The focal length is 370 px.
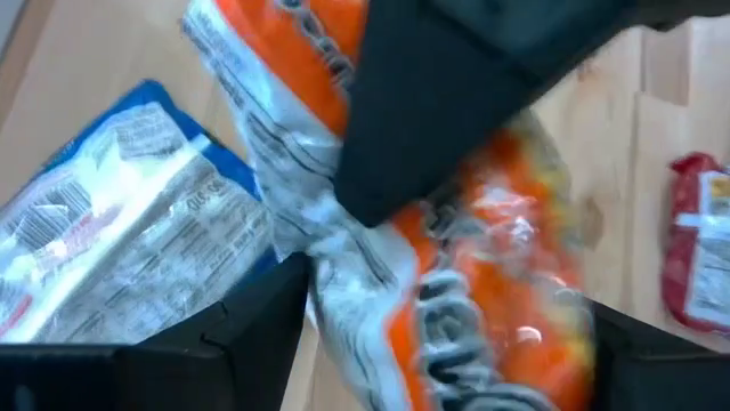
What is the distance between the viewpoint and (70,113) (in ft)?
0.617

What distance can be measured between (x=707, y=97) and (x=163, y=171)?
13.99 inches

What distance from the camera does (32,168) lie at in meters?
0.181

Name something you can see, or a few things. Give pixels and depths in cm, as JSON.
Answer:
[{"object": "orange-red Maruchan noodle packet", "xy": [491, 263], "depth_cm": 6.7}]

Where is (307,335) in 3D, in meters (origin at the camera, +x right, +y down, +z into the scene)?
(-0.031, 0.065, 0.191)

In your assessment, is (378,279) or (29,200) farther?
(29,200)

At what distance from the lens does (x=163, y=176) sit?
6.21 inches

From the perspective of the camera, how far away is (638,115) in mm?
251

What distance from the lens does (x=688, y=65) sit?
0.871 feet

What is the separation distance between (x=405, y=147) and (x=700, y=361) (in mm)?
48

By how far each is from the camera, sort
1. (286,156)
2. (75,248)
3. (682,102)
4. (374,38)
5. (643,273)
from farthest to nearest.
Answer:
(682,102), (643,273), (75,248), (286,156), (374,38)

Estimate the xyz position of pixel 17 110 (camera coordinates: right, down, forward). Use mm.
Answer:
(-176, -49, 184)

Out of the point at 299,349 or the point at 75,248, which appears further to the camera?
the point at 299,349

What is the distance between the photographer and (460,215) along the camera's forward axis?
71mm

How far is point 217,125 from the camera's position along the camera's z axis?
0.658 ft

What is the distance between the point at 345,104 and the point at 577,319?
59mm

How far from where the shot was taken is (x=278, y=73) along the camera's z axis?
7.1 cm

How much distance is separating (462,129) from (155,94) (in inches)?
7.25
